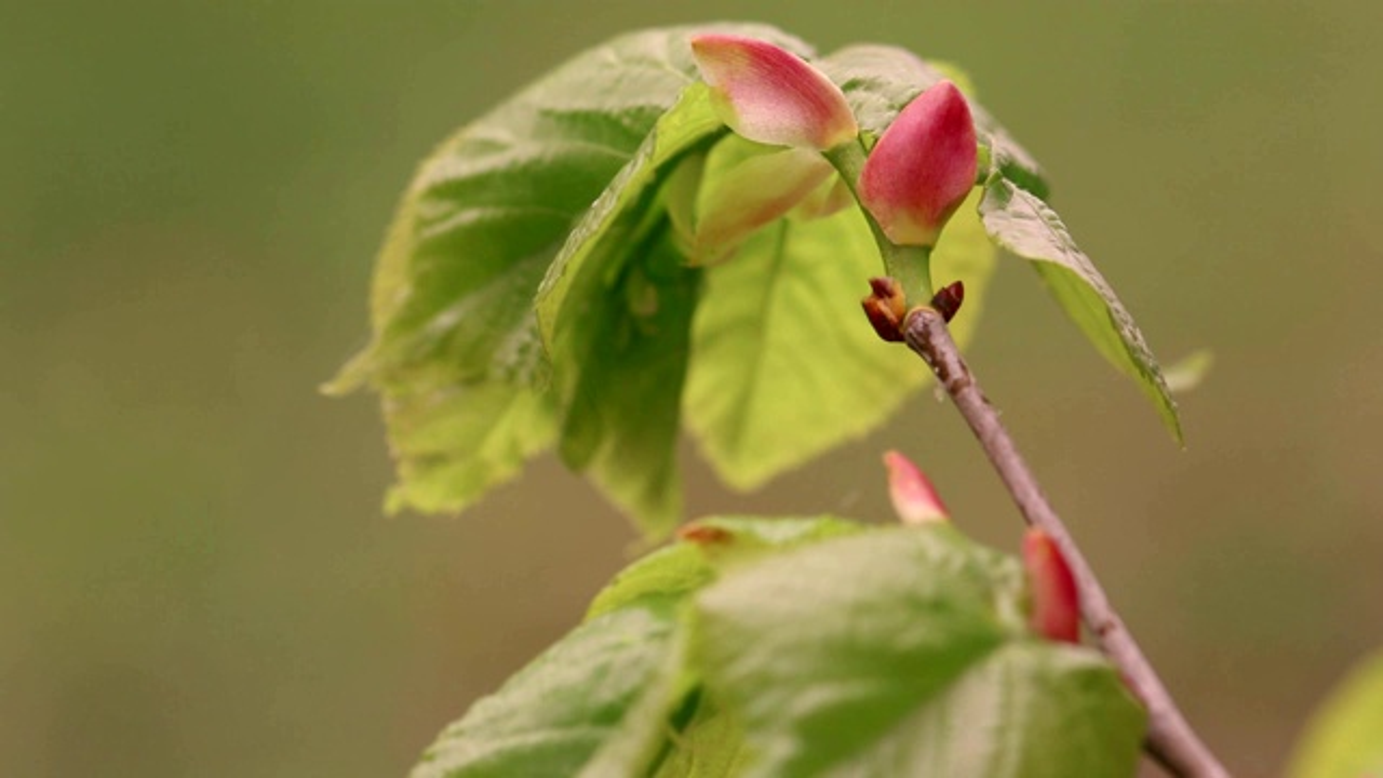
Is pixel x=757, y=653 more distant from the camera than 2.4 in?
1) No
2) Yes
2)

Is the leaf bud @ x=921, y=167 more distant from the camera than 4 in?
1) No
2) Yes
2)

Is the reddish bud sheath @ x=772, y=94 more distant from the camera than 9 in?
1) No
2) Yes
1)

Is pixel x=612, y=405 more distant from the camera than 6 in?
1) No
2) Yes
2)

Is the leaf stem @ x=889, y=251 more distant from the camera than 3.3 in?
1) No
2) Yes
2)

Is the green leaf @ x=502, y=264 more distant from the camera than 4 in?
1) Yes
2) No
1)

